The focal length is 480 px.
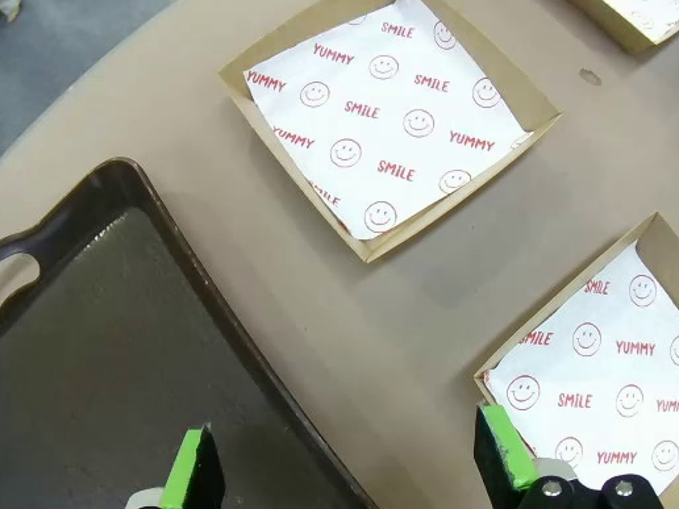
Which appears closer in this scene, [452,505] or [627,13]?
[452,505]

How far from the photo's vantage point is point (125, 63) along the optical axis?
30.8 centimetres

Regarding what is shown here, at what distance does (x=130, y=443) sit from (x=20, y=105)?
1.331 meters

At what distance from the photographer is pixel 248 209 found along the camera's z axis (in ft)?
0.887

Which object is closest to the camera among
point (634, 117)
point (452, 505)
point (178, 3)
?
point (452, 505)

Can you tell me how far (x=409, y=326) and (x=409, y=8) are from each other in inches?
7.61

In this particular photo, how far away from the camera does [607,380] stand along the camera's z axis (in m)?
0.224

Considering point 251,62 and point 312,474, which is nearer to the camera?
point 312,474

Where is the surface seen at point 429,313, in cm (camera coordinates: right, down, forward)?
(4.7, 3.1, 24.6)

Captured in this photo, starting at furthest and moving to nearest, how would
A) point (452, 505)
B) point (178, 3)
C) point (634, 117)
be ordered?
point (178, 3) > point (634, 117) > point (452, 505)

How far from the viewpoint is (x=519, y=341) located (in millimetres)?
232

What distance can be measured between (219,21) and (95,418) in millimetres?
276

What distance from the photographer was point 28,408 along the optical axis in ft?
0.853

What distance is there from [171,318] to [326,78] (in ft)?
0.555

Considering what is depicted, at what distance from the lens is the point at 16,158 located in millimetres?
306

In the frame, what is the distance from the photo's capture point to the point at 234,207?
0.272 meters

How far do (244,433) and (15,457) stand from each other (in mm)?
179

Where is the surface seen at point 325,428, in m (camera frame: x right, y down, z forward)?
(-0.008, 0.092, 0.241)

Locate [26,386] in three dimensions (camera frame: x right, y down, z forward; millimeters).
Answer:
(-210, 85, 263)

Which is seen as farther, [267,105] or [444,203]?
[267,105]

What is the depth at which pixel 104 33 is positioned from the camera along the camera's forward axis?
44.99 inches

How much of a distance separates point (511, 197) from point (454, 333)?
8.2cm

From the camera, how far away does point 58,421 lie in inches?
10.06
